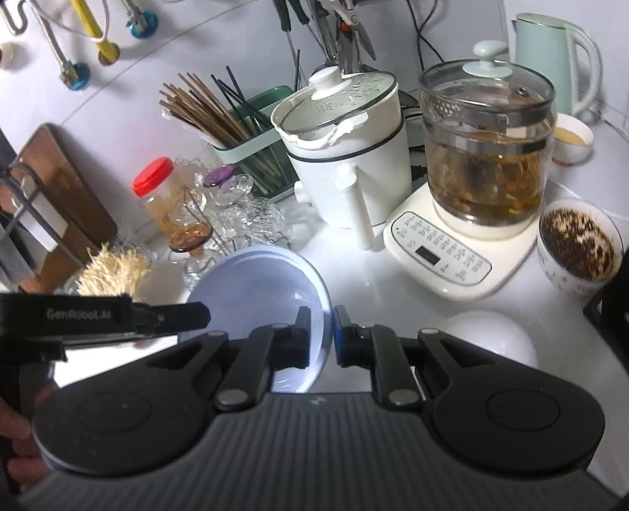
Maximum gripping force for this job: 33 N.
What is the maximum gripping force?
The maximum gripping force is 33 N.
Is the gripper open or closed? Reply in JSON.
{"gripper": "open"}
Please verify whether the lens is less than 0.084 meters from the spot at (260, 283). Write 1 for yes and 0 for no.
0
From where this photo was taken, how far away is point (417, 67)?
~0.559 meters.
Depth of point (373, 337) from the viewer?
~0.093 meters.
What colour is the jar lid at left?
The jar lid is red.
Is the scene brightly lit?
Yes, the counter and wall are brightly lit.
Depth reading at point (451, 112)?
~0.227 meters.
